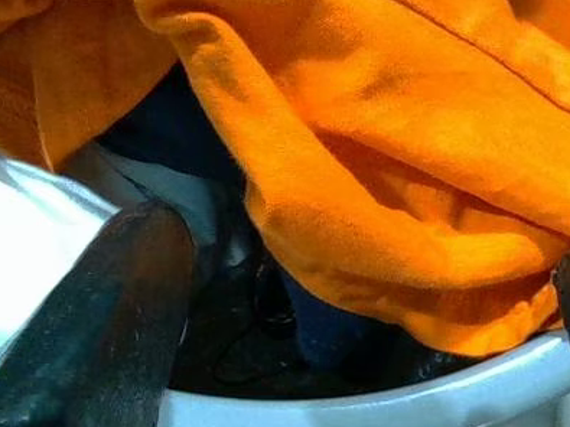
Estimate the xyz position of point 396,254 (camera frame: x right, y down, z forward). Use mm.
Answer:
(24, 9, 128)

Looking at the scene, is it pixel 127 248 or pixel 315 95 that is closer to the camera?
pixel 127 248

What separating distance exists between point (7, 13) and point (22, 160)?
38mm

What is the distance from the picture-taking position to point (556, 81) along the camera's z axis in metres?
0.152

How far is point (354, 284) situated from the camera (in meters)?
0.141

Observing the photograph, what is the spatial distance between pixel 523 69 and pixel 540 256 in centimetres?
4.8

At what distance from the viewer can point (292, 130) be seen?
0.124 m

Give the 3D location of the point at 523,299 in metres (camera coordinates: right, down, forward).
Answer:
(0.062, 0.023, 0.149)

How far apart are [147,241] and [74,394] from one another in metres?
0.029

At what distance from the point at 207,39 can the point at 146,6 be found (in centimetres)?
1.3

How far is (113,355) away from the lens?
7.0cm

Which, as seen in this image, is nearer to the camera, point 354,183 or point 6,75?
point 354,183

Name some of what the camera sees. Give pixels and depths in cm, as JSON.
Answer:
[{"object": "orange shirt", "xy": [445, 88], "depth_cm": 13.6}]

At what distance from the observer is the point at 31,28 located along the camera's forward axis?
16.3 cm

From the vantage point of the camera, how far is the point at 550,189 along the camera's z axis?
13.6cm

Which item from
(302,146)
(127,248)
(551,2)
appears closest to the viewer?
(127,248)

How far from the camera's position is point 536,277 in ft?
0.483

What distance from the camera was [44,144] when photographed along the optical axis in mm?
166
